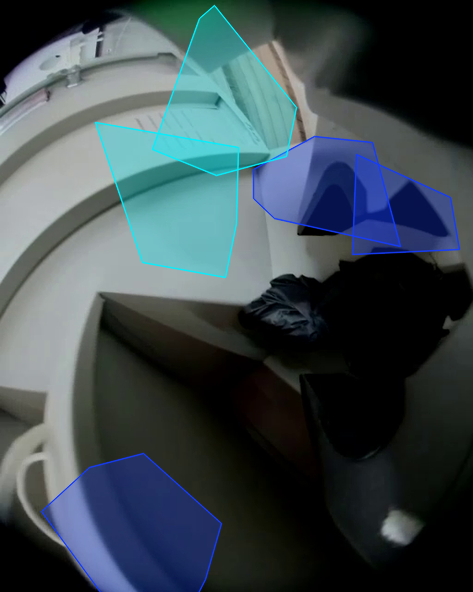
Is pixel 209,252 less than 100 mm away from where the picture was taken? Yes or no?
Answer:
no
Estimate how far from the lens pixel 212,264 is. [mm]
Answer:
146 mm
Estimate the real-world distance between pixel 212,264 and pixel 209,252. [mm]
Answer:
12 mm
